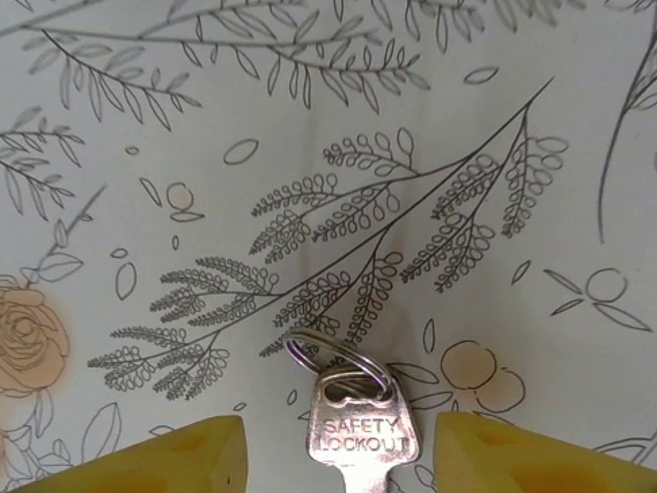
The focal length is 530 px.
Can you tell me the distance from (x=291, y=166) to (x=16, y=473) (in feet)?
0.35

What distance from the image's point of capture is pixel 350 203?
102mm

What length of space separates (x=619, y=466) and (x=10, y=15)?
0.14m

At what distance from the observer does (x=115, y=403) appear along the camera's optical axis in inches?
4.87

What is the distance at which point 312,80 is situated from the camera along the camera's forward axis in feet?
0.32

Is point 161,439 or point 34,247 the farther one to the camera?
point 34,247

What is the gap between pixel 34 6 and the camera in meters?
0.11

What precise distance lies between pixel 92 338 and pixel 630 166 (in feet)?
0.38

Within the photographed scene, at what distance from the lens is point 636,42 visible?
0.09m

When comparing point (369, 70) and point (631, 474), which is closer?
point (631, 474)

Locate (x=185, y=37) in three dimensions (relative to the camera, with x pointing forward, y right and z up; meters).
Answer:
(0.103, -0.028, 0.041)

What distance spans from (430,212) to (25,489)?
0.249 feet

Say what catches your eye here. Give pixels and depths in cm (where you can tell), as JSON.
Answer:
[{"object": "split ring", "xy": [330, 358]}, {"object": "silvery key", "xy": [364, 435], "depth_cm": 10.9}]

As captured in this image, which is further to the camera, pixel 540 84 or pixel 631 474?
pixel 540 84

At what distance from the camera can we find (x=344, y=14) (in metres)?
0.10

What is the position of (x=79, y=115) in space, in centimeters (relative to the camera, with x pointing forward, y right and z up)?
(11.1, -5.3, 2.8)

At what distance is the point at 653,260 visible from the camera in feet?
0.30

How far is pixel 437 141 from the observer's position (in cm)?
9.6
